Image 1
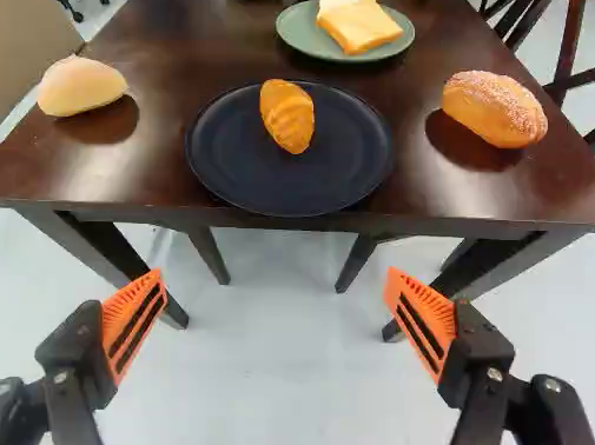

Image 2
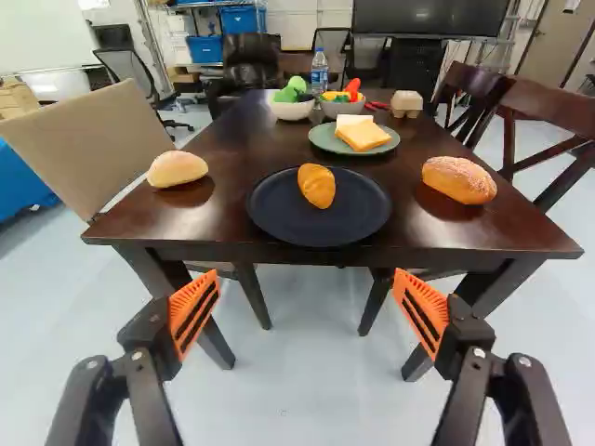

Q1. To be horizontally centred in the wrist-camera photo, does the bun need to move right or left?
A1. right

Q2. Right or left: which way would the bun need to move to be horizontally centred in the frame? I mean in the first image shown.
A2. left

